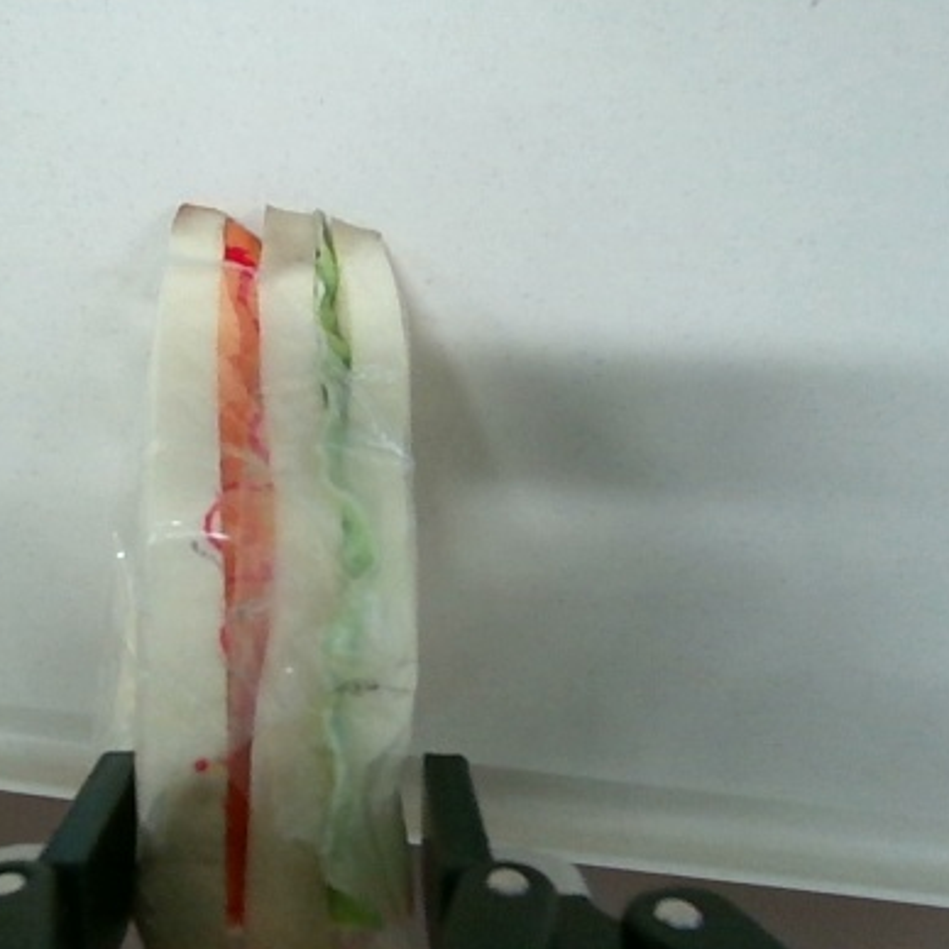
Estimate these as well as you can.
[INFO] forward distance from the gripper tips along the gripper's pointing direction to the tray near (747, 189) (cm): 5.5
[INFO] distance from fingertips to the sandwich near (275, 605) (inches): 1.5
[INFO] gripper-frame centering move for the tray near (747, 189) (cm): right 9.5, up 10.9
